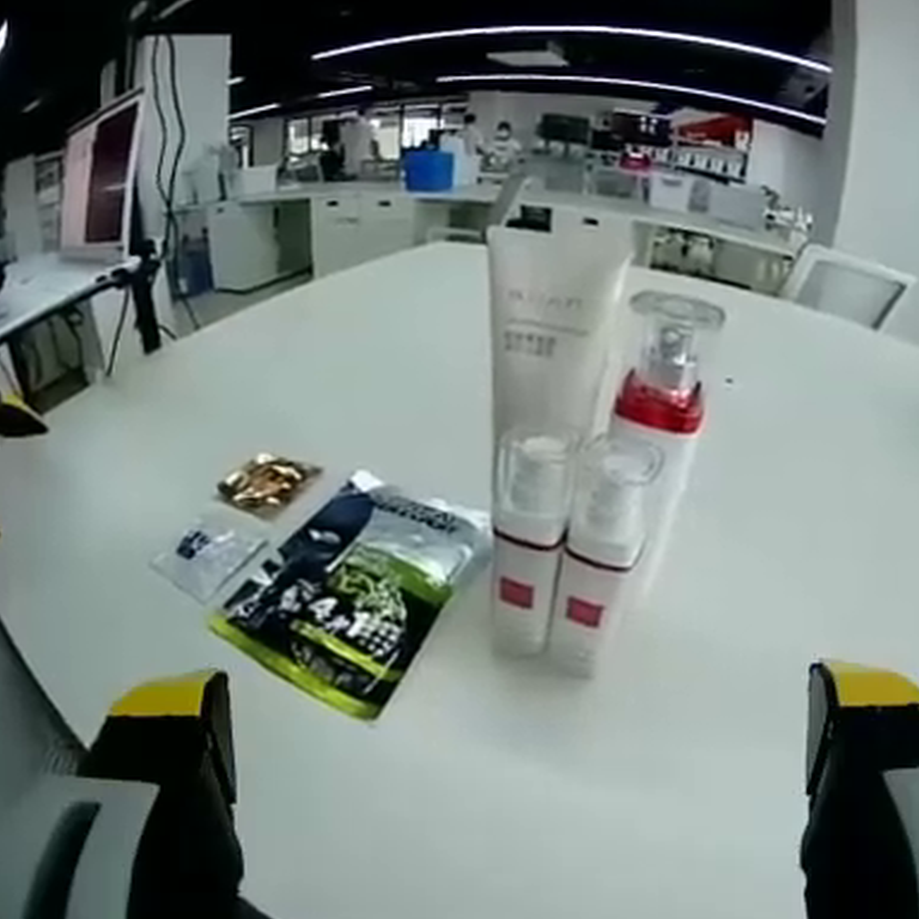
**Set the gripper width for the small white bottle at (606,537): how wide is it? In cm, please. Use a full sentence.**
The breadth of the small white bottle at (606,537) is about 2.8 cm.

**Can you tell me which is farther away, the small gold foil packet or the small white bottle at (606,537)? Use a full sentence.**
Checking the small gold foil packet against the small white bottle at (606,537), the farther from the camera turns out to be the small gold foil packet.

